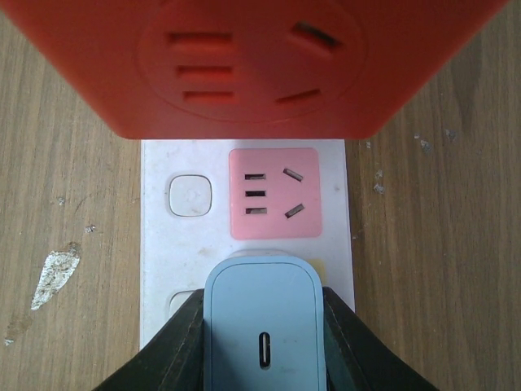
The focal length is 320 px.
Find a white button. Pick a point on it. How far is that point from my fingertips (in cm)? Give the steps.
Where the fingertips would meet: at (263, 306), depth ≈ 9.6 cm
White button: at (190, 191), depth ≈ 11.5 cm
Ahead = object depth - fingertip depth = 11.5 - 9.6 = 1.9 cm
Right of the fingertips ≈ -2.6 cm
Down from the fingertips ≈ -3.5 cm
Distance = √(ahead² + right² + down²) = √(1.9² + (-2.6)² + (-3.5)²) = 4.8 cm
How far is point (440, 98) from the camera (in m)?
0.162
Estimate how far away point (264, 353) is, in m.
0.072
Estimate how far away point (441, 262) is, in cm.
15.2
